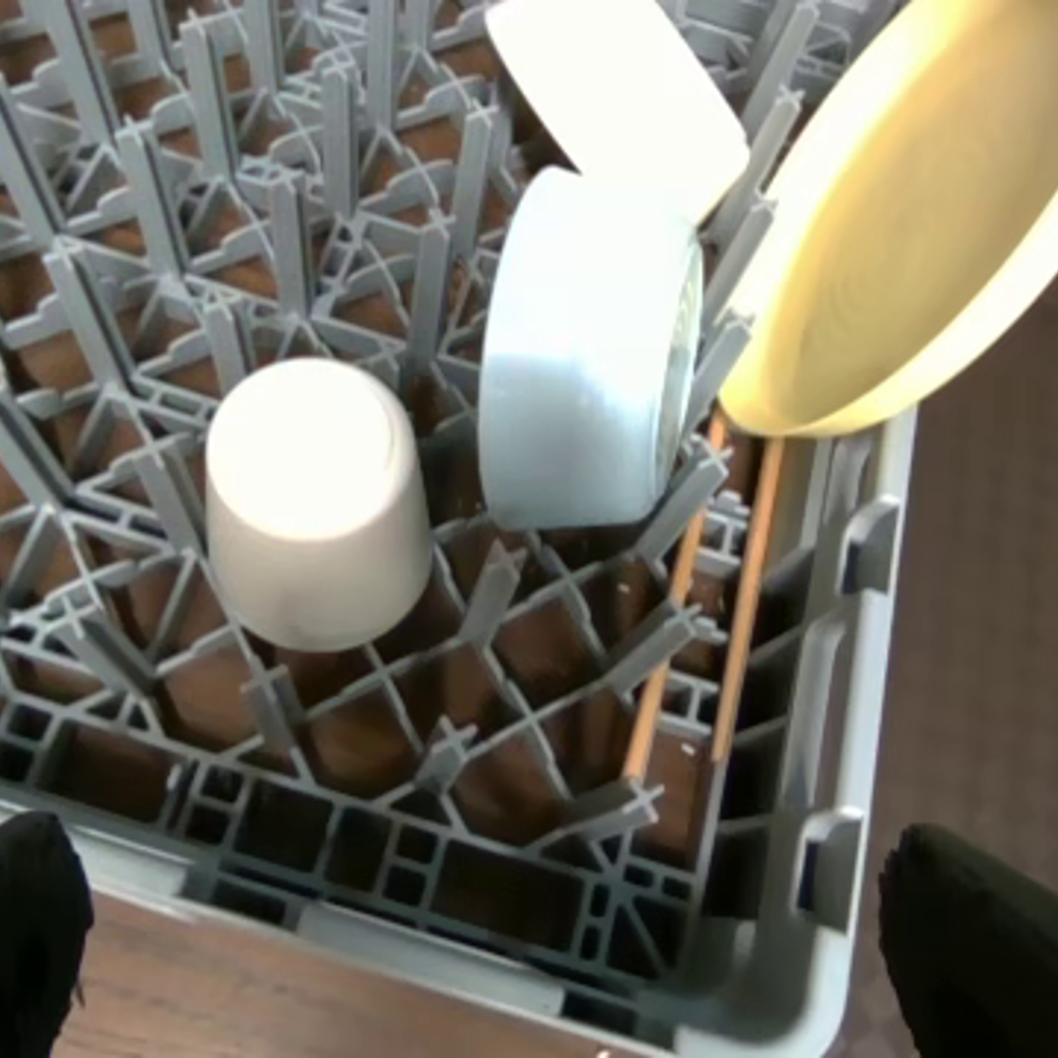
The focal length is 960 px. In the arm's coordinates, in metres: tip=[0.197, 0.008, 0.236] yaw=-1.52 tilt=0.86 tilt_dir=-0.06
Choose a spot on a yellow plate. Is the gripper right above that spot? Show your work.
Yellow plate: pixel (950, 174)
Where the gripper would land: (384, 907)
Error right in the image ≈ 0.180 m
Error up in the image ≈ 0.236 m
Image right, in the arm's axes = (cos(yaw), sin(yaw)) = (cos(-1.52), sin(-1.52)) = (0.051, -0.999)
Image up, in the arm's axes = (-sin(yaw), cos(yaw)) = (0.999, 0.051)
Move = error right × image right + error up × image up = 0.180 × (0.051, -0.999) + 0.236 × (0.999, 0.051) = (0.245, -0.168) m
Target = tip + move = (0.197, 0.008) + (0.245, -0.168) = (0.442, -0.160) m
Length of the move = √(0.245² + (-0.168)²) = 0.297 m
Lined up (within 0.02 m)? 0.297 ≥ 0.02, so no
